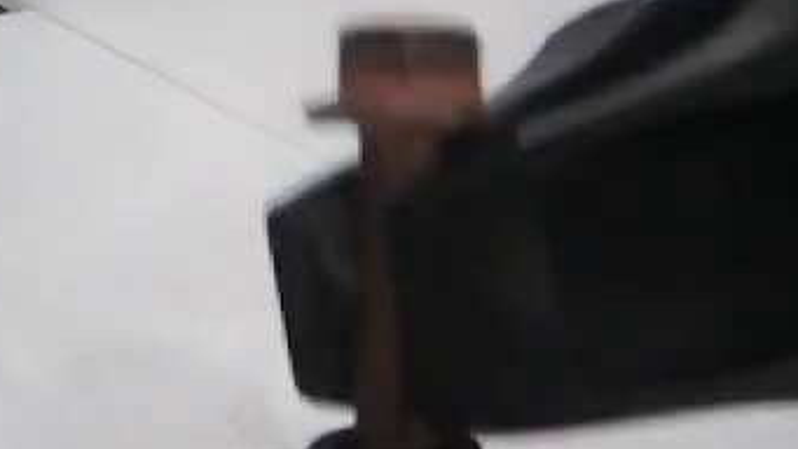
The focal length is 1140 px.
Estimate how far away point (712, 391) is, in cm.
10.8
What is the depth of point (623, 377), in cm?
10.7
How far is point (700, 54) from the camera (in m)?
0.110
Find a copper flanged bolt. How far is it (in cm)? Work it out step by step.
Location: (410, 73)
Edge pixels: (355, 397), (411, 20)
Span in the image = sqrt((411 - 355)**2 + (397 - 20)**2) = 381 px
True span ~ 3.8 cm
Distance = focal length * true span / span in the image = 1140 * 3.8 / 381 = 11.4 cm
